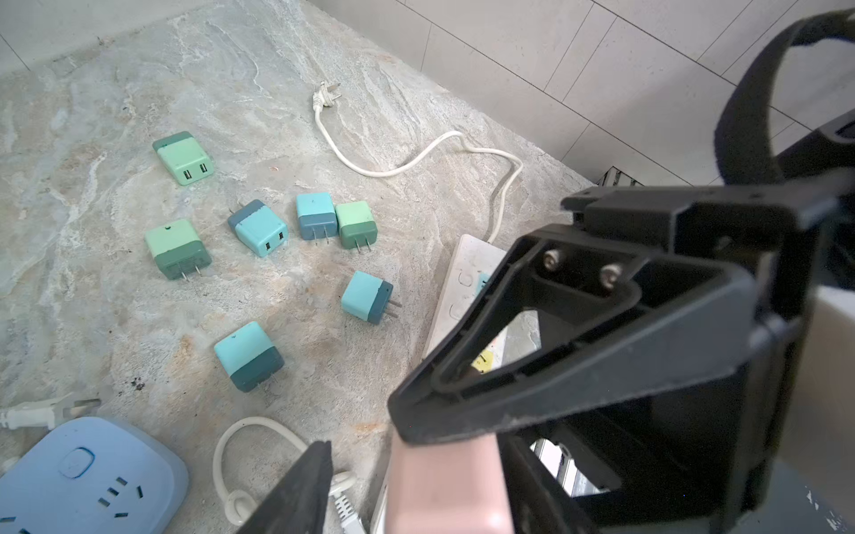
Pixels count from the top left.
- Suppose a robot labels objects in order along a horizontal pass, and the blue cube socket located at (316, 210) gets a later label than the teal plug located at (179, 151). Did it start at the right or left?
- Left.
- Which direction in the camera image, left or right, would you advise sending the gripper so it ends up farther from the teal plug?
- Right.
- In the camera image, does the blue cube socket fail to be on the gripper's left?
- No.
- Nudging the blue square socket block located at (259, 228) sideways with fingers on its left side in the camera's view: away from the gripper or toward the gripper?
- Toward the gripper.
